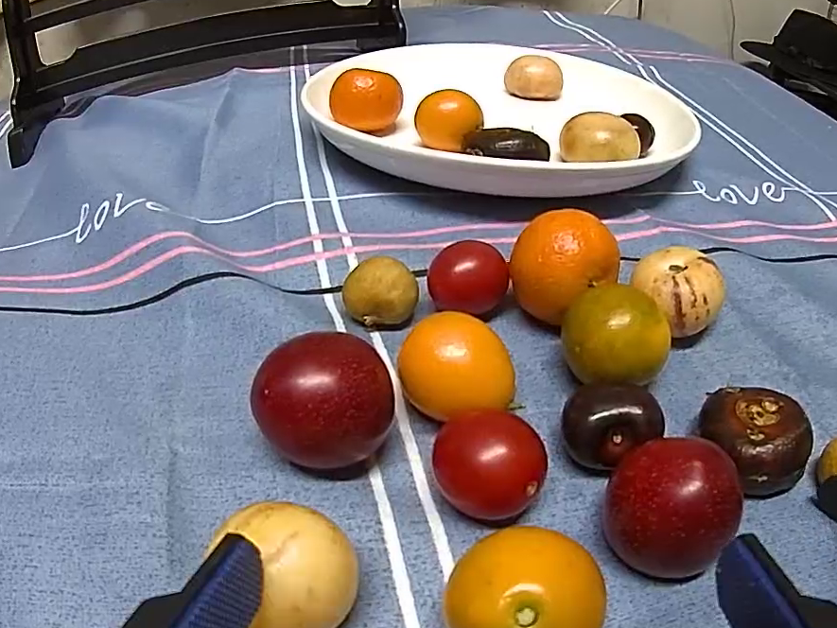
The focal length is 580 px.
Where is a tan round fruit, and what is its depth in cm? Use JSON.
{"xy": [310, 574], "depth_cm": 11.9}
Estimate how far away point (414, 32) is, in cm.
53.0
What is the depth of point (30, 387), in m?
0.172
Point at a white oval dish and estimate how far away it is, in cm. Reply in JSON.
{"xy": [431, 66], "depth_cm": 41.0}
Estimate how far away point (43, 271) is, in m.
0.223
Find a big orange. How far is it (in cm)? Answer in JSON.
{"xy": [563, 253], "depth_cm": 20.8}
